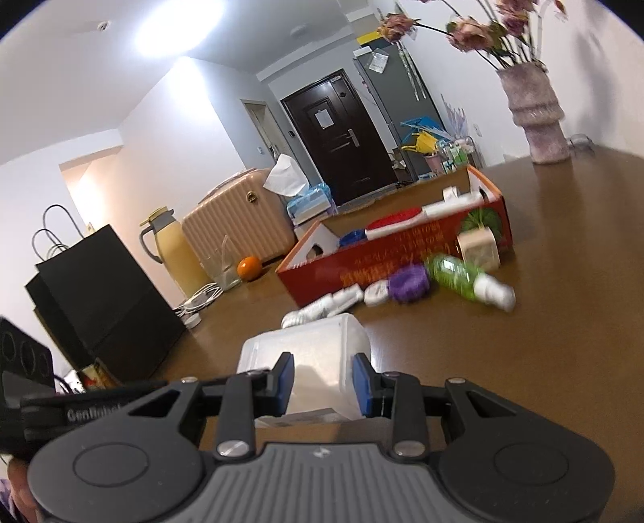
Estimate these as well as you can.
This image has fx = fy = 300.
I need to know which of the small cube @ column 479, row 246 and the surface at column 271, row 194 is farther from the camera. The surface at column 271, row 194
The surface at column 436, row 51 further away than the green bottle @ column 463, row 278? Yep
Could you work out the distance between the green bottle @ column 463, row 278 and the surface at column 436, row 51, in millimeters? 2068 millimeters
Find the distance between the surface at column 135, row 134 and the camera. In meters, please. 2.693 meters
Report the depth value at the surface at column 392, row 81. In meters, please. 2.416 meters
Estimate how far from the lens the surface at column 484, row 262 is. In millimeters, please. 304 millimeters
